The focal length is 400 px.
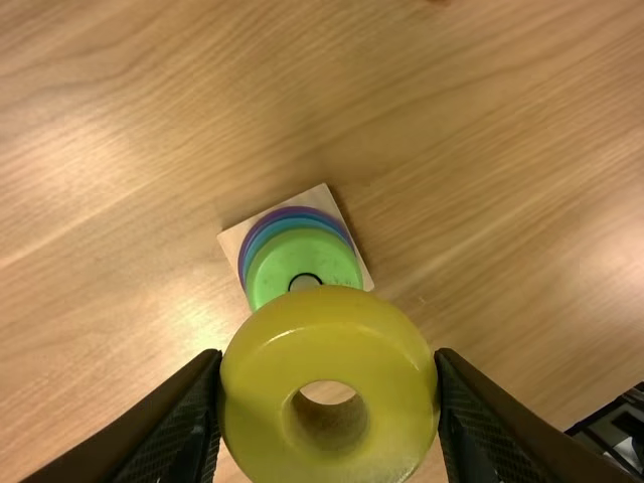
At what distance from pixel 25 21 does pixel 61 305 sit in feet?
0.63

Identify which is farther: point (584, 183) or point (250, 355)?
point (584, 183)

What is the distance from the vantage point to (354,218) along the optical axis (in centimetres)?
29.6

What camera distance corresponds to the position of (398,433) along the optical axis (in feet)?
0.24

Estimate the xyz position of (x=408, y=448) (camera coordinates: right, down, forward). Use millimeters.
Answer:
(16, 40, 75)

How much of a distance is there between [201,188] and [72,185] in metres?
0.09

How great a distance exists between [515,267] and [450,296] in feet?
0.19

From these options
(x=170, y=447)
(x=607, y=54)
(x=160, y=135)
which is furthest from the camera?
(x=607, y=54)

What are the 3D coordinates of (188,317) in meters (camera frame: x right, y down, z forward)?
(-0.100, 0.057, 0.288)

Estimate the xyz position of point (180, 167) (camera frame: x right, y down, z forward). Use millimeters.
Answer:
(-102, -51, 278)

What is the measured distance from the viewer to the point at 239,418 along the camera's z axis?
0.07m

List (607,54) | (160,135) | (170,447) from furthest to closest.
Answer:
(607,54) → (160,135) → (170,447)

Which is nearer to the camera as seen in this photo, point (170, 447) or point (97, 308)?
point (170, 447)

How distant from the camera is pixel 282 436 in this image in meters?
0.07

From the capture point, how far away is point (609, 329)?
0.33 metres

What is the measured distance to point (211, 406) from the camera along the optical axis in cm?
8.5

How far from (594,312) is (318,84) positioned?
29.2 cm

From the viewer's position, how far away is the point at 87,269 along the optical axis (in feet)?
0.91

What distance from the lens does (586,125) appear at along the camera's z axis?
0.31m

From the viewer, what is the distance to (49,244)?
0.891 ft

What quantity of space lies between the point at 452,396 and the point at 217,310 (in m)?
0.24

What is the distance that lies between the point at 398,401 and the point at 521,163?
28.9 centimetres

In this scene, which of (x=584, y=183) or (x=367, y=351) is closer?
(x=367, y=351)
